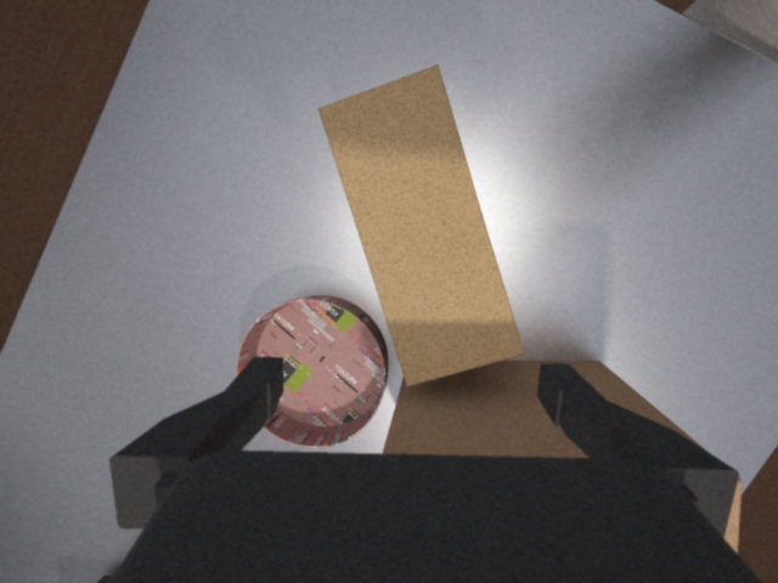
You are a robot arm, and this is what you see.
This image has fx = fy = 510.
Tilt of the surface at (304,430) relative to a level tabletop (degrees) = 86°
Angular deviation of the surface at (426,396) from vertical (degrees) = 0°
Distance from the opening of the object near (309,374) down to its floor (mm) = 31 millimeters
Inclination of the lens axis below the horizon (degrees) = 81°
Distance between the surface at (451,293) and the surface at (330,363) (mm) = 134 millimeters
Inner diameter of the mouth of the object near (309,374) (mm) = 97 millimeters
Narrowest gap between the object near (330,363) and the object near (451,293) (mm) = 18 millimeters
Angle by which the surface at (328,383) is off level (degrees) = 0°
